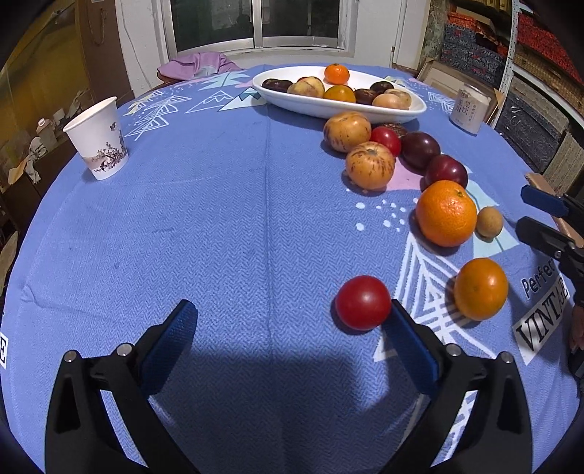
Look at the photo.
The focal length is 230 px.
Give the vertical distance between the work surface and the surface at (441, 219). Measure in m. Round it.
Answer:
0.03
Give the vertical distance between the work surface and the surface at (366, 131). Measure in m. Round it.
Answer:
0.03
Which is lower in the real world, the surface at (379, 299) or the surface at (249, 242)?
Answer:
surface at (249, 242)
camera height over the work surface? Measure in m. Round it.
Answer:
0.11
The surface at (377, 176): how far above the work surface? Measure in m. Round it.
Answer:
0.02
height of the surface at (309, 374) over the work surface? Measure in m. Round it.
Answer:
0.00
